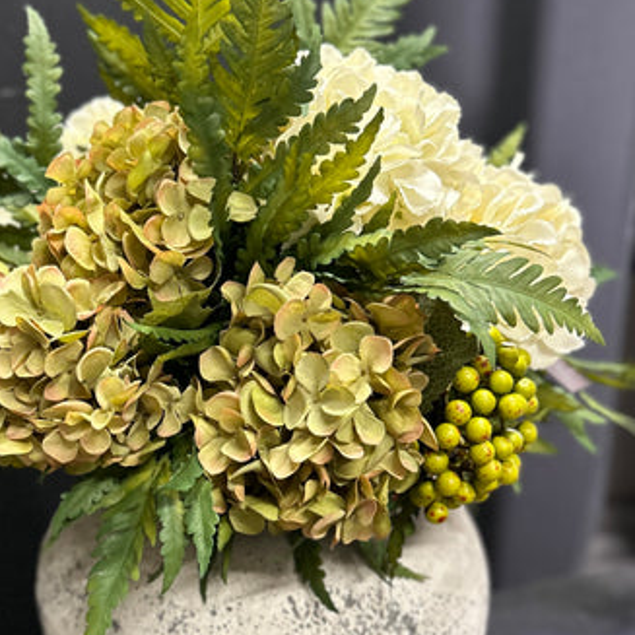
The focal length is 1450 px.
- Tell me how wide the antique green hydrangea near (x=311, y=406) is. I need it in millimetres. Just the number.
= 145
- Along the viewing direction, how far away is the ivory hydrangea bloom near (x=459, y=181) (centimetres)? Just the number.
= 82.1
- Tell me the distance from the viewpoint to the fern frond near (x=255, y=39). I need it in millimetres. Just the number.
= 774
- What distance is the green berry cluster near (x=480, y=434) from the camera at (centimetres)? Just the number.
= 82.2
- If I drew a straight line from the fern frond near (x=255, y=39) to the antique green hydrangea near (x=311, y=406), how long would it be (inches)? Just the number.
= 7.9
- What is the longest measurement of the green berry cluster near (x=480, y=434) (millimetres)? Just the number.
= 111
